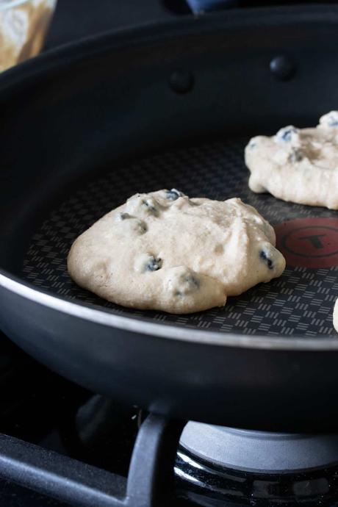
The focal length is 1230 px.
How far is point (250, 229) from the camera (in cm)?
59.4
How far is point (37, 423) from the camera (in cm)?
60.0
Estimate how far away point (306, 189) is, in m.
0.642
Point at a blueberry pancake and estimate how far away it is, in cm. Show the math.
Pixel: (175, 252)
Opposite edges: (67, 259), (278, 250)
Size in pixels = sqrt((278 - 67)^2 + (259 - 250)^2) = 211 px
True size ≈ 10.0 cm
Depth = focal length * true size / size in pixels = 1230 * 10.0 / 211 = 58.3 cm
